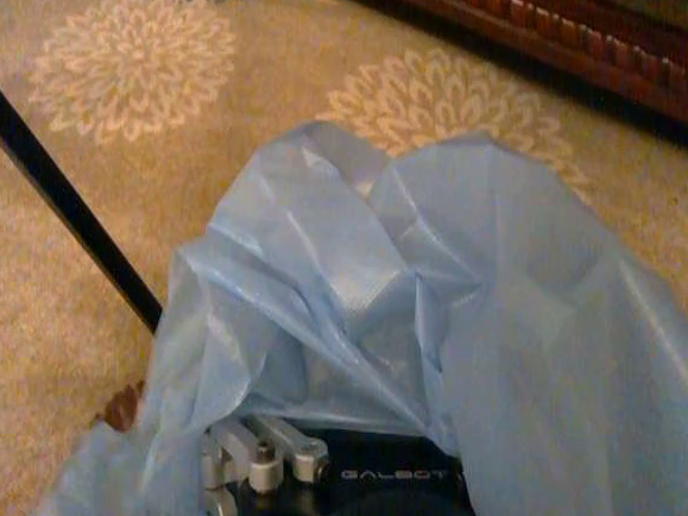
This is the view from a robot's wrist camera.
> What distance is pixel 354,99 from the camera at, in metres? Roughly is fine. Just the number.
0.68
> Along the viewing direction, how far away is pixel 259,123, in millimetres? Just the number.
641
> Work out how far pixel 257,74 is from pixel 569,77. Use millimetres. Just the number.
586
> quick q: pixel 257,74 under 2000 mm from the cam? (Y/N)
Y
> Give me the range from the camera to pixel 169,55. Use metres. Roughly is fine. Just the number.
0.70
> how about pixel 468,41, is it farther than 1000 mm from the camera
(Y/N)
N
